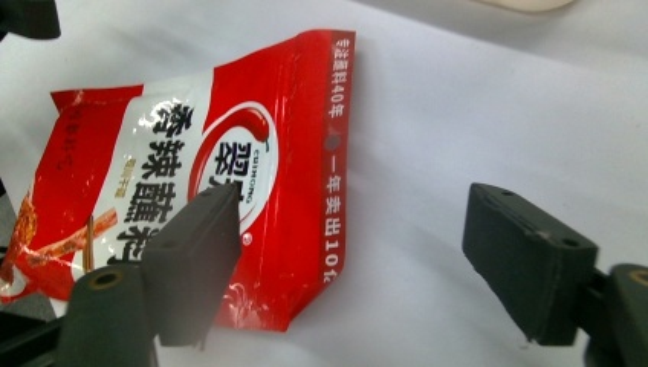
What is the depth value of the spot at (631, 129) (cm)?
13.0 cm

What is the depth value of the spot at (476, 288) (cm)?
12.7 cm

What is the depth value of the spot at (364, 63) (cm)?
18.8 cm

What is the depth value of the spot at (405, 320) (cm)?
13.1 cm

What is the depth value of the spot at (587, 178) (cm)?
12.9 cm

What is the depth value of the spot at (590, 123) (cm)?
13.6 cm

